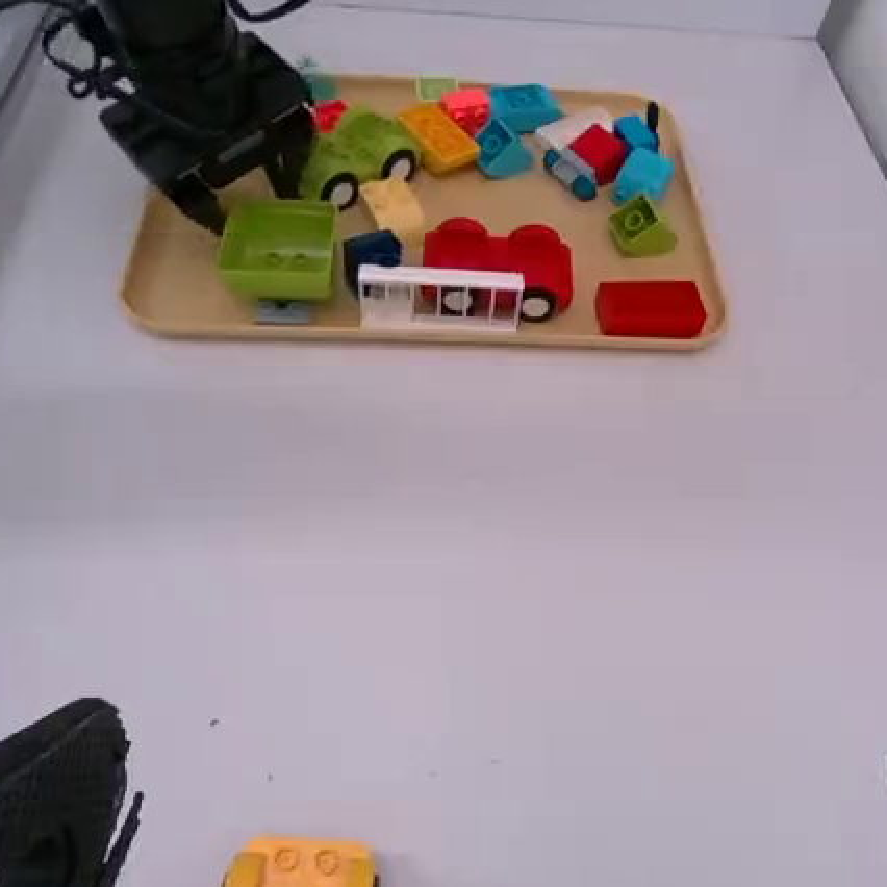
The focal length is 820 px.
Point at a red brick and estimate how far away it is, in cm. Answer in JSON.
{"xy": [648, 307], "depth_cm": 51.1}
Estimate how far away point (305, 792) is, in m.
0.35
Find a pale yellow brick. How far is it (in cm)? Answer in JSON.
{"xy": [392, 207], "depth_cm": 53.8}
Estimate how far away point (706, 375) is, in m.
0.52
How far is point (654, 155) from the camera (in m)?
0.58
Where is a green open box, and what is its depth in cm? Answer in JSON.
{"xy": [275, 250], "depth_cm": 49.7}
